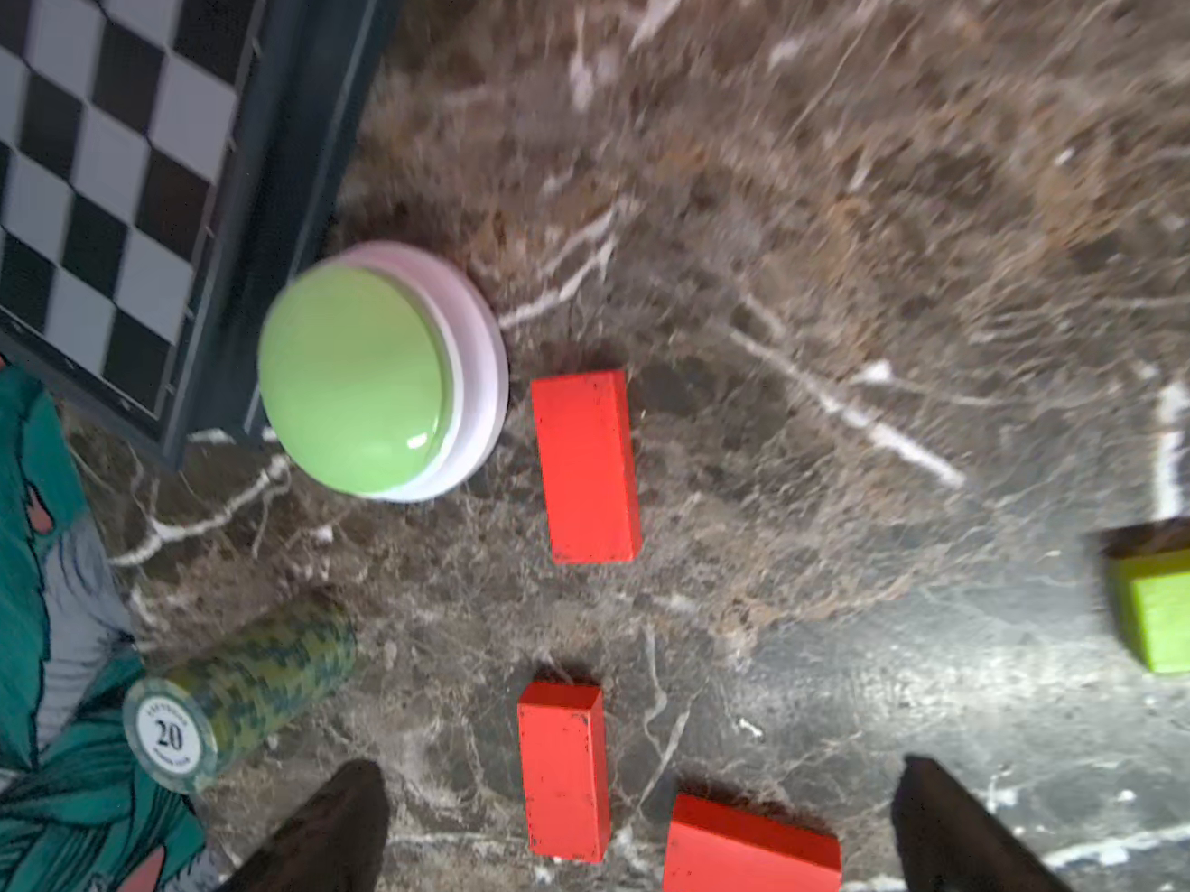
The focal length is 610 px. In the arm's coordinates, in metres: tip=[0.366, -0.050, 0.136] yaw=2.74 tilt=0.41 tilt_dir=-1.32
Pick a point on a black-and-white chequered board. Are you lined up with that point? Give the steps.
Black-and-white chequered board: pixel (93, 136)
Going straight down, the gripper lands at: (724, 549)
Offset right in the image: about -0.207 m
Offset up in the image: about 0.132 m
Image right, in the arm's axes = (cos(yaw), sin(yaw)) = (cos(2.74), sin(2.74)) = (-0.920, 0.391)
Image up, in the arm's axes = (-sin(yaw), cos(yaw)) = (-0.391, -0.920)
Move = offset right * image right + offset up * image up = -0.207 * (-0.920, 0.391) + 0.132 * (-0.391, -0.920) = (0.139, -0.202) m
Target = tip + move = (0.366, -0.050) + (0.139, -0.202) = (0.505, -0.252) m
Distance to move = sqrt(0.139^2 + (-0.202)^2) = 0.245 m
Lined up (within 0.02 m)? 0.245 >= 0.02, so no
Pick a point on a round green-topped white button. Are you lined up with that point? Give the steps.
Round green-topped white button: pixel (366, 381)
Going straight down, the gripper lands at: (724, 549)
Offset right in the image: about -0.112 m
Offset up in the image: about 0.056 m
Image right, in the arm's axes = (cos(yaw), sin(yaw)) = (cos(2.74), sin(2.74)) = (-0.920, 0.391)
Image up, in the arm's axes = (-sin(yaw), cos(yaw)) = (-0.391, -0.920)
Move = offset right * image right + offset up * image up = -0.112 * (-0.920, 0.391) + 0.056 * (-0.391, -0.920) = (0.081, -0.095) m
Target = tip + move = (0.366, -0.050) + (0.081, -0.095) = (0.447, -0.145) m
Distance to move = sqrt(0.081^2 + (-0.095)^2) = 0.125 m
Lined up (within 0.02 m)? 0.125 >= 0.02, so no
